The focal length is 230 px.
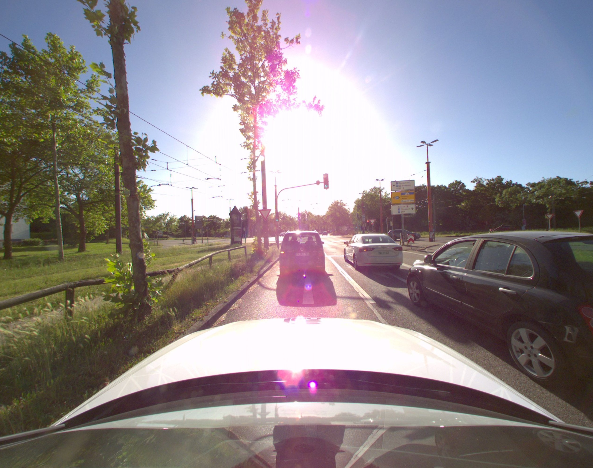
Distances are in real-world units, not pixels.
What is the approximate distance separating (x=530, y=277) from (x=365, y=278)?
5.16 meters

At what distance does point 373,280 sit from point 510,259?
4.22m

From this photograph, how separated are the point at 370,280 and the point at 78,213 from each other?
1583 inches

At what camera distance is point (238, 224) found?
30576 mm

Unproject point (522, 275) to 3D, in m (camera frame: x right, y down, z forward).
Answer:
(2.51, 0.45, 2.50)

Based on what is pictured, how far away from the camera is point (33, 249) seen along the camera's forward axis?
102 ft

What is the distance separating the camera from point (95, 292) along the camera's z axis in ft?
19.6

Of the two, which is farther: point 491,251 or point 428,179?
point 428,179

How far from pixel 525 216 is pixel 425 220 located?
883 inches

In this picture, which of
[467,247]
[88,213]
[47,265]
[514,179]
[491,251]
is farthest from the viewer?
[514,179]

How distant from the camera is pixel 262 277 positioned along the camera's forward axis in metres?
7.75

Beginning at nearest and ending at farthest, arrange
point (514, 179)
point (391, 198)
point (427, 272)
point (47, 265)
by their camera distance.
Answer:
point (427, 272), point (47, 265), point (391, 198), point (514, 179)

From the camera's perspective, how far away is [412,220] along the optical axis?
65.3 m

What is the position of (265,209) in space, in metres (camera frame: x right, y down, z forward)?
(-2.00, -1.59, 14.72)

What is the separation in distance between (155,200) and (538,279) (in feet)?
121

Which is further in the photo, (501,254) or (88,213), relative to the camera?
(88,213)

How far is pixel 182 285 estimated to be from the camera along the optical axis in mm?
4944

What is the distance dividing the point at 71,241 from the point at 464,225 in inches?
3309

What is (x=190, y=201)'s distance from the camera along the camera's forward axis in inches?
2025

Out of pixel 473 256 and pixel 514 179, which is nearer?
pixel 473 256

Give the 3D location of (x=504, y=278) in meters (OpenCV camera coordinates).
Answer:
(2.46, 0.52, 2.68)

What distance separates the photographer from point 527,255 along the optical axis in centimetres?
249

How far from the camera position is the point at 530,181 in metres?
54.5
